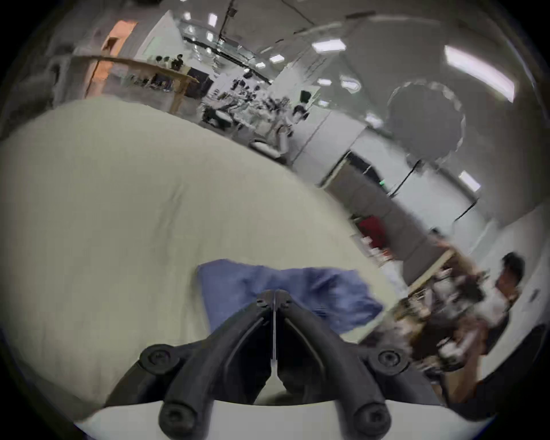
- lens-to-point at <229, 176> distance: 49.8 centimeters
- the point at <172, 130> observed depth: 53.1 centimeters
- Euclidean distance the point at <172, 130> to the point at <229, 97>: 333.2 centimeters
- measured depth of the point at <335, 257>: 49.4 centimeters
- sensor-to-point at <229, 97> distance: 283.1 centimeters
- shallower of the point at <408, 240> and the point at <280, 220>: The point at <280, 220>
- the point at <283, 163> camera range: 264.0 centimeters
